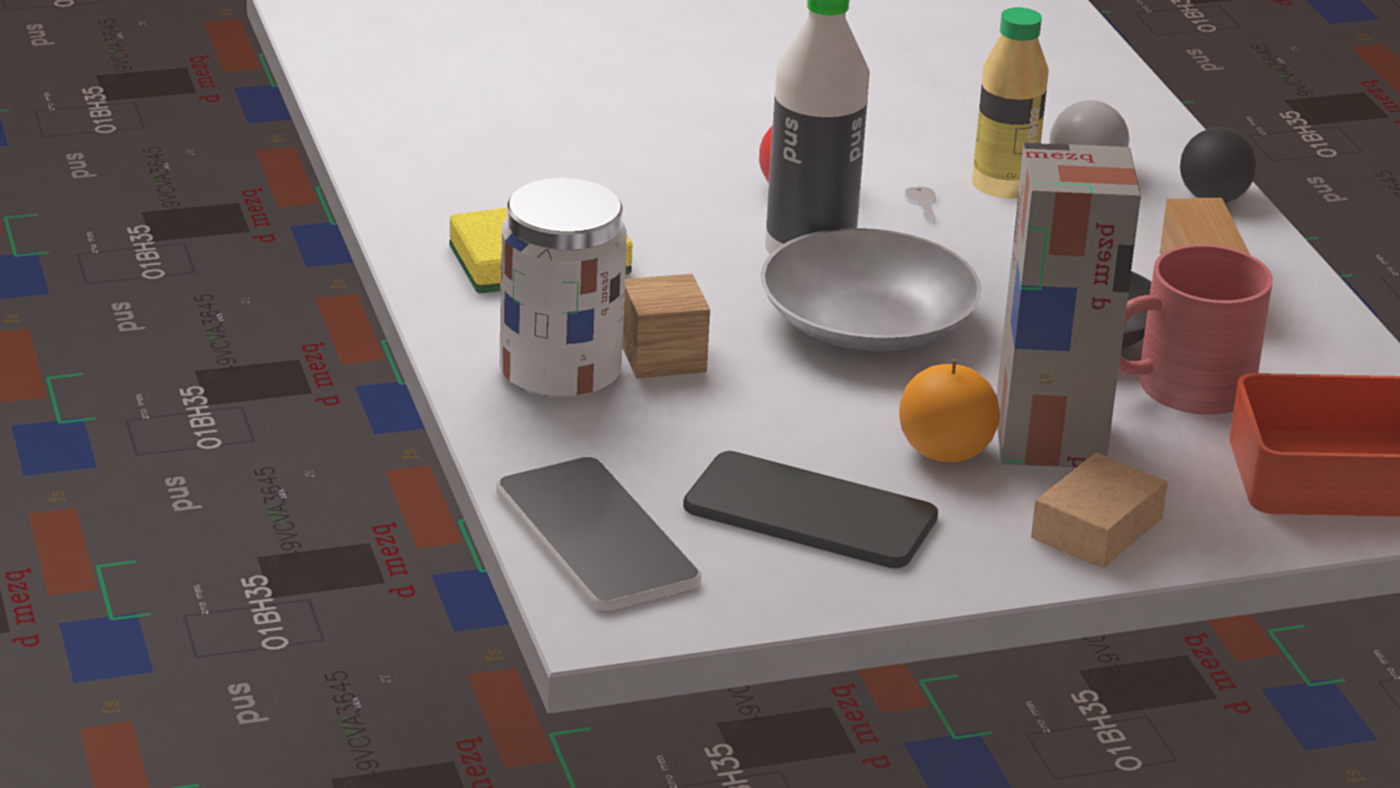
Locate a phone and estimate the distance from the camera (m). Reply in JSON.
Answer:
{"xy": [811, 509], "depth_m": 2.160}

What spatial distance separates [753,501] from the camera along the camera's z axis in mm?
2165

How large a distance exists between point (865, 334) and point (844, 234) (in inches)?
5.65

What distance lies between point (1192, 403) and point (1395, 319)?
1.815 metres

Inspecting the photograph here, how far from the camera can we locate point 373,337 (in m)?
3.893

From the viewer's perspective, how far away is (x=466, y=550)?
353.5 cm

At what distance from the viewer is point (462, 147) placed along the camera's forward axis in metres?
2.576

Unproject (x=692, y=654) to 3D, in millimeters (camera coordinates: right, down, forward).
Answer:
(-4, 155, 2036)

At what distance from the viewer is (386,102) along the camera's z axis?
2.634 m

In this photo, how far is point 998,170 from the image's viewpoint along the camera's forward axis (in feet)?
8.322

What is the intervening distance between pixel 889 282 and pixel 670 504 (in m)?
0.323

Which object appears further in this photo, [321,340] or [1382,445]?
[321,340]

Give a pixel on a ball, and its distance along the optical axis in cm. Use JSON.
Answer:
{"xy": [1218, 164], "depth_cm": 251.8}

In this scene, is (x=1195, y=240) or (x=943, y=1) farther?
(x=943, y=1)

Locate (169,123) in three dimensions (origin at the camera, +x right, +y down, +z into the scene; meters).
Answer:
(-0.670, -0.341, 4.318)

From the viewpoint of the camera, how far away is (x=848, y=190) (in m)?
2.419

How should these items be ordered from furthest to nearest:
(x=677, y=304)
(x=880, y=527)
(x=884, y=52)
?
(x=884, y=52)
(x=677, y=304)
(x=880, y=527)

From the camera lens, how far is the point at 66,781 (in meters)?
3.180

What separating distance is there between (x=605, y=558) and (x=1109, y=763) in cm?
128.4
